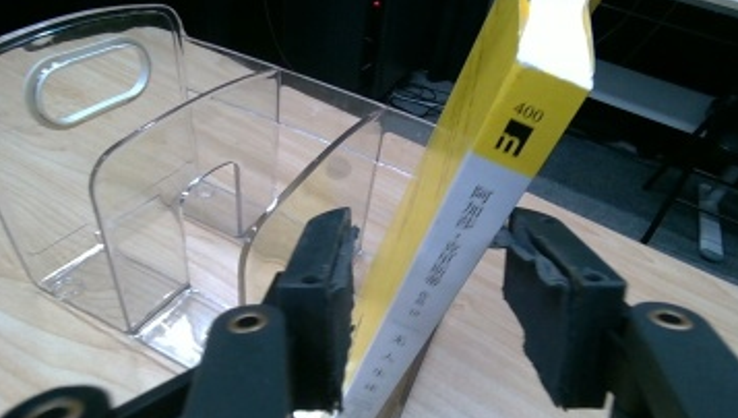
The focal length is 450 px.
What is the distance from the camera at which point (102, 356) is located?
0.857 feet

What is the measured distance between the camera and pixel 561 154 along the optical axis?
1836mm

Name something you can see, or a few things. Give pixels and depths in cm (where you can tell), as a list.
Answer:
- book (472, 234)
- rack (164, 170): 24.1 cm

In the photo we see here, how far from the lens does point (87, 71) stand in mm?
256

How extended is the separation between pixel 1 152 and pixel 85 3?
1.29m

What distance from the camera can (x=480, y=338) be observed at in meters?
0.30

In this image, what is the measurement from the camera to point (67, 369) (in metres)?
0.25

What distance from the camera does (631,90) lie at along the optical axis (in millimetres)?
1652

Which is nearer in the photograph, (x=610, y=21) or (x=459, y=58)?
(x=610, y=21)

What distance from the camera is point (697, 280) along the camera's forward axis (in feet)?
1.25

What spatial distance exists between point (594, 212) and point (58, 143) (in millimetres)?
1622

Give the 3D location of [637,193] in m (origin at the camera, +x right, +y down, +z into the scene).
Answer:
(1.039, -0.060, 1.677)

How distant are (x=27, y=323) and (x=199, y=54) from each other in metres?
0.19

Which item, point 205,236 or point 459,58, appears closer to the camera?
point 205,236

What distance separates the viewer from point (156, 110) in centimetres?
30.7

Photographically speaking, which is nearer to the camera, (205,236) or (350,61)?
(205,236)

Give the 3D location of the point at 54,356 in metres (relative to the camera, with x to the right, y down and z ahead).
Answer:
(-0.175, 0.083, 0.258)
